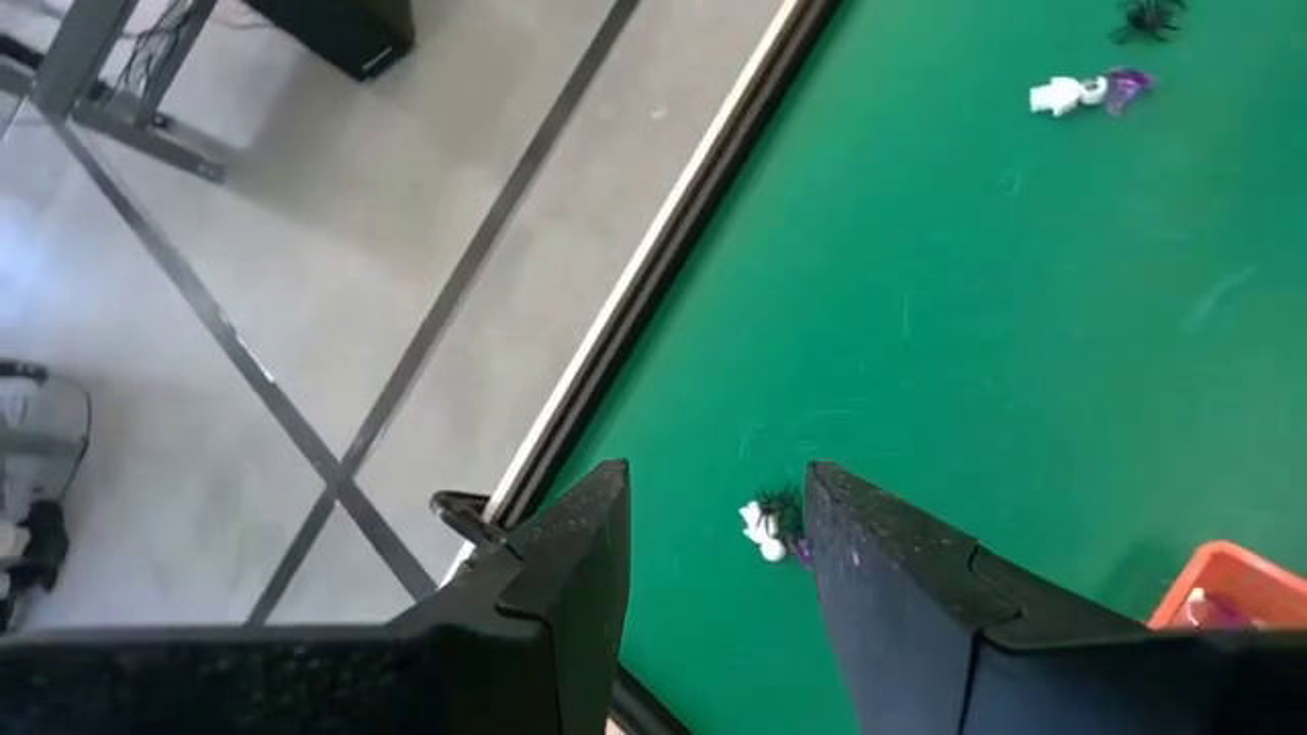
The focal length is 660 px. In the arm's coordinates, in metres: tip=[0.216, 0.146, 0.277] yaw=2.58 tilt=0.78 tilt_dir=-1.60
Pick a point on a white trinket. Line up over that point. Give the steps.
White trinket: at (766, 531)
Where the gripper would land: (920, 551)
Gap right in the picture ≈ -0.080 m
Gap up in the picture ≈ 0.013 m
Picture right, in the arm's axes = (cos(yaw), sin(yaw)) = (cos(2.58), sin(2.58)) = (-0.846, 0.533)
Picture up, in the arm's axes = (-sin(yaw), cos(yaw)) = (-0.533, -0.846)
Move = gap right × picture right + gap up × picture up = -0.080 × (-0.846, 0.533) + 0.013 × (-0.533, -0.846) = (0.061, -0.054) m
Goal = tip + move = (0.216, 0.146) + (0.061, -0.054) = (0.277, 0.092) m
Length of the move = √(0.061² + (-0.054)²) = 0.081 m
Lined up before the move (within 0.02 m)? 0.081 ≥ 0.02, so no
